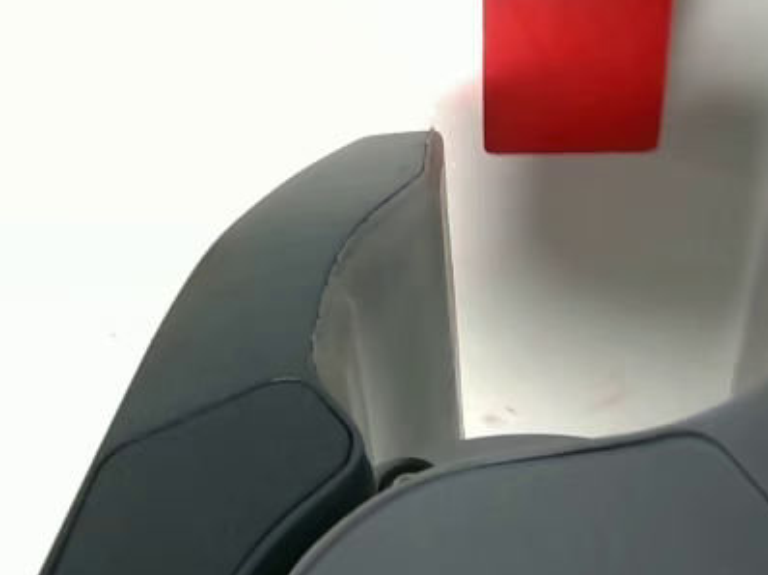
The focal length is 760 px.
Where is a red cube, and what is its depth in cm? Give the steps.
Location: (576, 26)
Opposite edges: (485, 54), (666, 54)
Size in pixels = 666 - 485 = 181 px
Real size ~ 3.9 cm
Distance from the camera = focal length * real size / size in pixels = 760 * 3.9 / 181 = 16.4 cm
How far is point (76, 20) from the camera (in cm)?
20.8
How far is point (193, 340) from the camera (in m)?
0.08
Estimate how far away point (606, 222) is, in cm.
22.1
